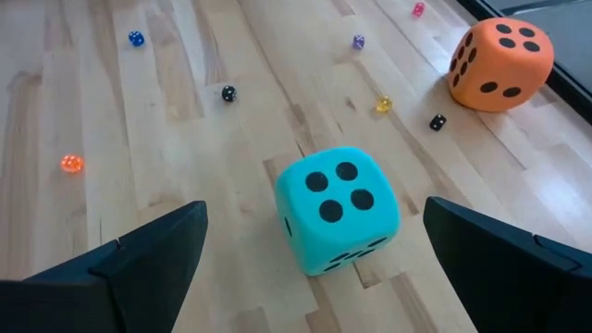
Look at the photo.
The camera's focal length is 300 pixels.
In this wrist-cam shot, is the turquoise die at pixel 336,202 on the left or the right side of the fingers?
Answer:
right
How much approach distance remains between the fingertips and the orange die at pixel 502,60? No need to be exact.
Answer:
0.24 metres
Give the along-axis distance from the fingertip plane to the turquoise die at pixel 336,202. No need to be exact.
Answer:
0.10 metres
which direction should the robot hand go, and how much, to face the orange die at pixel 502,60 straight on
No need to be exact.
Answer:
right by 0.21 metres, up by 0.05 metres
